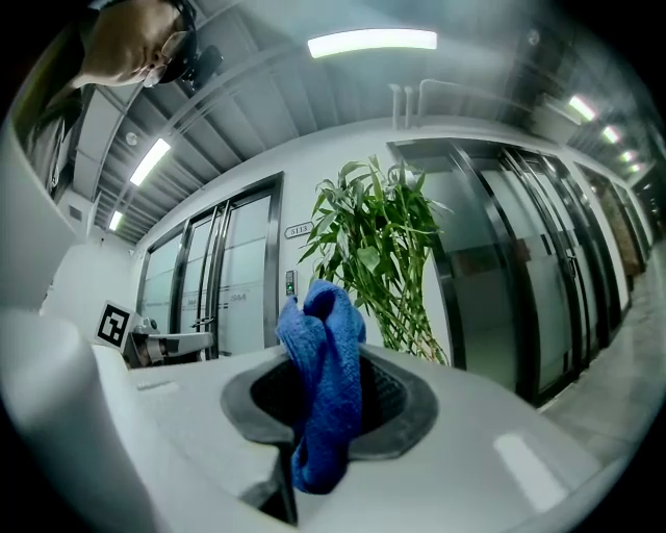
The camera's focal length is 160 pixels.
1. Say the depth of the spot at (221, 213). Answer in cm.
Roughly 169.9 cm.
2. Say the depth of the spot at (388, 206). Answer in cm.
Roughly 57.3 cm.
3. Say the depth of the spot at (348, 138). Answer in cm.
Roughly 148.5 cm.
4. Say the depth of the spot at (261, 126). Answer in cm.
Roughly 154.0 cm.
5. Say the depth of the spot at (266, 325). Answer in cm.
Roughly 109.8 cm.
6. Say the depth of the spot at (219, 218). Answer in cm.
Roughly 168.6 cm.
